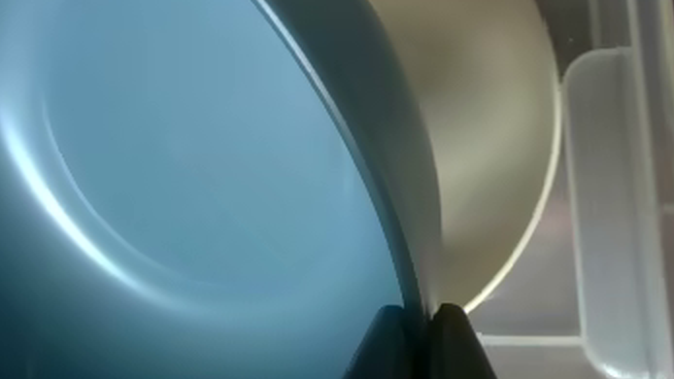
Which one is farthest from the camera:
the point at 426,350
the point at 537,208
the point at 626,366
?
the point at 537,208

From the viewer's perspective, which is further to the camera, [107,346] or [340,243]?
[107,346]

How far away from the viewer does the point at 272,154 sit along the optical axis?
0.137 meters

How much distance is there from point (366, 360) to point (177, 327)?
0.297ft

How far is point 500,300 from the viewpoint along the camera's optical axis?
264 mm

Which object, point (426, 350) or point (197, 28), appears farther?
point (197, 28)

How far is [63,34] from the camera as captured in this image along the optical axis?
0.473 feet

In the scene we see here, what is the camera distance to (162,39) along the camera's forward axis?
13.5cm

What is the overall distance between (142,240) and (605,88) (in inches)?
5.00

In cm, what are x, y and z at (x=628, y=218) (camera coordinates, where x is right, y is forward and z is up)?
(7.8, 16.2, -0.8)

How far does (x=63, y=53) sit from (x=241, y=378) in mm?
83

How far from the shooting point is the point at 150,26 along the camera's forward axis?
135 mm

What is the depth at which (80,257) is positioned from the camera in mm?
166

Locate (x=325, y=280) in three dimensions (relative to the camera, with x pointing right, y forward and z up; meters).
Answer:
(-0.002, 0.141, -0.020)

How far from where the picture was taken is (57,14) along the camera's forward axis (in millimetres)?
142

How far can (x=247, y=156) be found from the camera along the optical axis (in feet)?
0.459

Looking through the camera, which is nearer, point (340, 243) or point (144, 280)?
point (340, 243)

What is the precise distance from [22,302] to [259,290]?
60 mm

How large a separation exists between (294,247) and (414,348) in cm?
6.5

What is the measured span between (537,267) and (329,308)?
0.146 meters

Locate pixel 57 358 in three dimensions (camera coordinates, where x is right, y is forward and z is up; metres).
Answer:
(-0.066, 0.163, -0.040)

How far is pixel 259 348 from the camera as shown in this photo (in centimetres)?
15.0

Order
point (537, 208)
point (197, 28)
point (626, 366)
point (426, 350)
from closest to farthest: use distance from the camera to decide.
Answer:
point (426, 350) < point (197, 28) < point (626, 366) < point (537, 208)
